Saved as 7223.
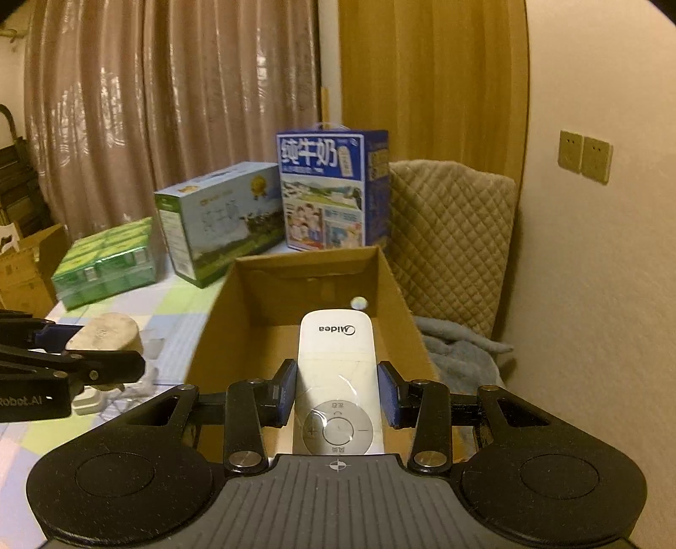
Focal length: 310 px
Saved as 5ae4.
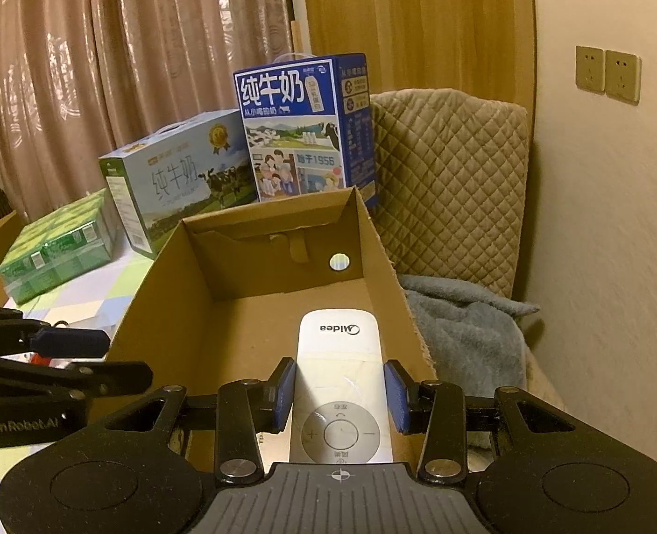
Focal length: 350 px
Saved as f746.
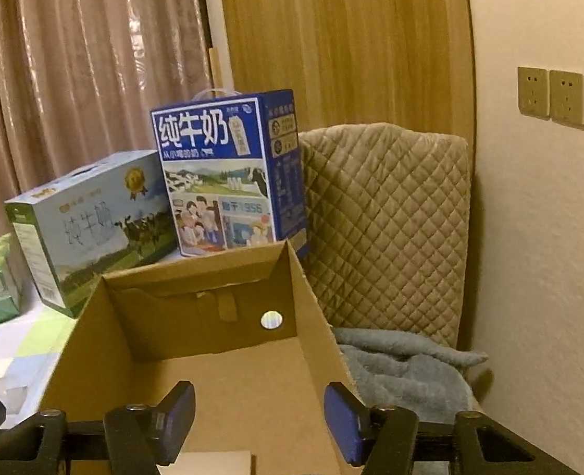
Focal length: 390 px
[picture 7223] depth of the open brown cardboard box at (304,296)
Close to 0.470 meters.
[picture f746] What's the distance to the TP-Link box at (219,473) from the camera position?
Estimated at 0.279 meters.
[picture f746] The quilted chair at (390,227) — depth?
Depth: 0.721 meters.
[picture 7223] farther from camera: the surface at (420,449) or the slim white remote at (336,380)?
The slim white remote at (336,380) is further.
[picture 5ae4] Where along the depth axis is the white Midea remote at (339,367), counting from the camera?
0.134 meters.
